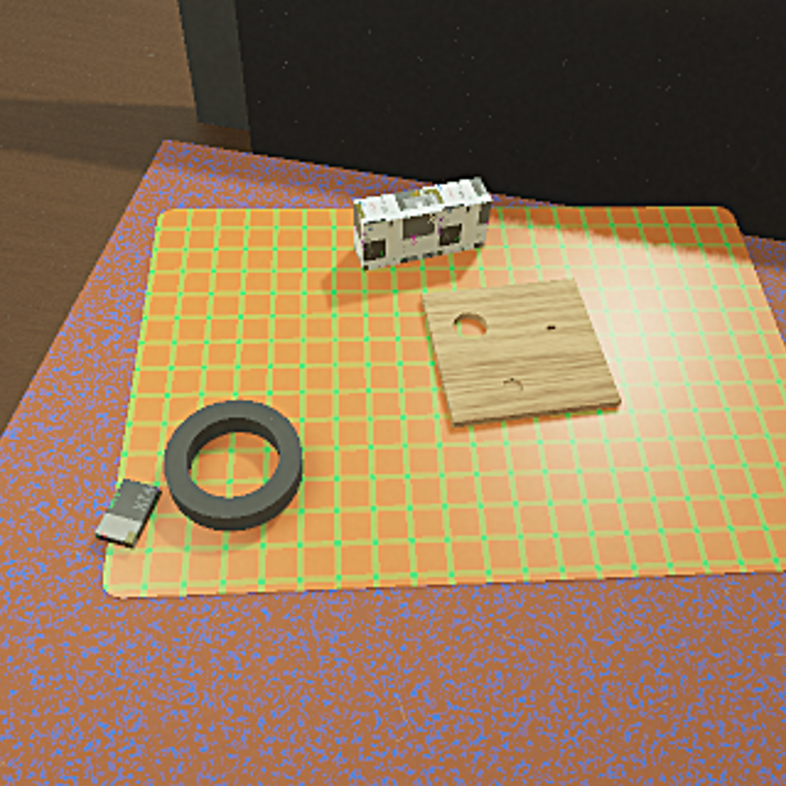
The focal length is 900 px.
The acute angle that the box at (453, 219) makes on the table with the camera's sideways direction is 17 deg.
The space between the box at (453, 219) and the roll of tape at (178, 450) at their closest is 19.6 cm.
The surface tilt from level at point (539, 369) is 0 deg.
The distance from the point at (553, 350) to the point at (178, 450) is 35.3 cm.
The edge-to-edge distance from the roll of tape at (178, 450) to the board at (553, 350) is 13.5 cm.
